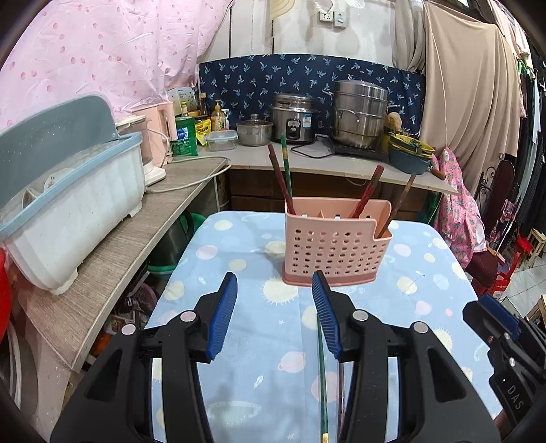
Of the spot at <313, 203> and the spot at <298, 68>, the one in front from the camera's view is the spot at <313, 203>.
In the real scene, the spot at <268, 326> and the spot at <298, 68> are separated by 1.266 m, point to point.
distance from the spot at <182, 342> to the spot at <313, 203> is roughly 0.308 m
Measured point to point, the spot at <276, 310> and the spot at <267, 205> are 0.705 m apart.
